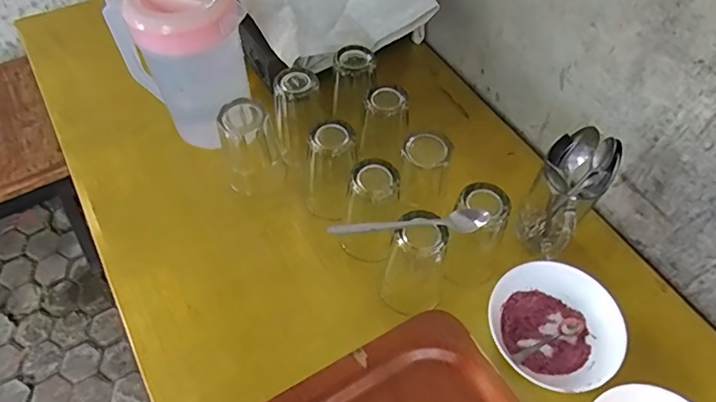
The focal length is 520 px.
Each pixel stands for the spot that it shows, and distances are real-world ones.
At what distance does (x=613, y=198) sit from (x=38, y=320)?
145.8cm

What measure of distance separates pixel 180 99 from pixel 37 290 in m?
1.055

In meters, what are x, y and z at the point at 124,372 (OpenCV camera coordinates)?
(-0.607, 0.445, 1.345)

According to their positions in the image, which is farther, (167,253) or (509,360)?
(167,253)

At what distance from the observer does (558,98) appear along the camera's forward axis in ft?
2.272

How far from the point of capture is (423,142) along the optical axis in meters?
0.637

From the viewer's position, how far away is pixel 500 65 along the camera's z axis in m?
0.777

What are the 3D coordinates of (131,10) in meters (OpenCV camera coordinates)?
(-0.270, -0.227, 0.620)

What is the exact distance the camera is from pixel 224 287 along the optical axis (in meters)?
0.629

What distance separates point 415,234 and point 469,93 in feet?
1.286

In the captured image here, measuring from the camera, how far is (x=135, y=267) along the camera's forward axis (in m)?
0.658

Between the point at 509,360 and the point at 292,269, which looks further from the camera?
the point at 292,269

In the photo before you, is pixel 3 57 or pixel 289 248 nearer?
pixel 289 248

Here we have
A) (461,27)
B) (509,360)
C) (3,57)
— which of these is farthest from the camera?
(3,57)

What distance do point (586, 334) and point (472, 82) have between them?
17.07 inches

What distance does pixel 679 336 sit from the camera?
62.6 centimetres

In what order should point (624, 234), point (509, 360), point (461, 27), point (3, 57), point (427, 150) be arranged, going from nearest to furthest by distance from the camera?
1. point (509, 360)
2. point (427, 150)
3. point (624, 234)
4. point (461, 27)
5. point (3, 57)

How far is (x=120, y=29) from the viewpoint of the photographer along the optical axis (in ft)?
2.141

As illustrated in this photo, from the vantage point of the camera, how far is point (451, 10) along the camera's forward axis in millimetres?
827

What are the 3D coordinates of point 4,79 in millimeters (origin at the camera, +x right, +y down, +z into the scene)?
(-813, -280, 1193)

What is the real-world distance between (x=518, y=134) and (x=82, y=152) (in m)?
0.651

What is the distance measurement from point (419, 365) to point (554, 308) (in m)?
0.182

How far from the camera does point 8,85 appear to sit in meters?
1.195
